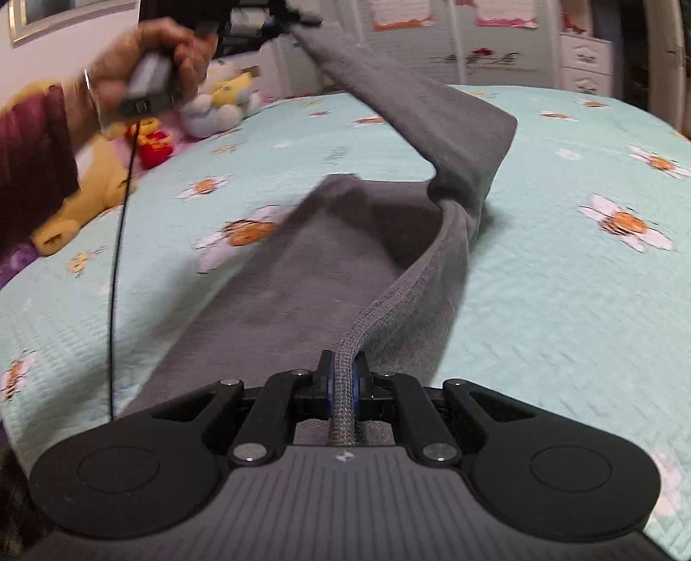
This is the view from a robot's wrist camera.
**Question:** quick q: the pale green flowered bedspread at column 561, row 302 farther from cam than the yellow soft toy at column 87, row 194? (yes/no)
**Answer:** no

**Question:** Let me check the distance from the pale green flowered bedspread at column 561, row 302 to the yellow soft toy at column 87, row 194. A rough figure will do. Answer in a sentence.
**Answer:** Going straight from the pale green flowered bedspread at column 561, row 302 to the yellow soft toy at column 87, row 194 covers 113 centimetres.

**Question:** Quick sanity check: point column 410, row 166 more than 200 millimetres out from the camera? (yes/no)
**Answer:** yes

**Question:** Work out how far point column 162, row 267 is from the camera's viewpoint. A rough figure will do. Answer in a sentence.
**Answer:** From the lens, point column 162, row 267 is about 42 centimetres away.

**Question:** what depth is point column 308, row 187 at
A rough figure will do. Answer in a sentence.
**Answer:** The range from the camera to point column 308, row 187 is 51 centimetres.

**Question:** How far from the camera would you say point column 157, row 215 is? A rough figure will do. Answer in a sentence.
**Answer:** The distance from the camera to point column 157, row 215 is 60 centimetres.

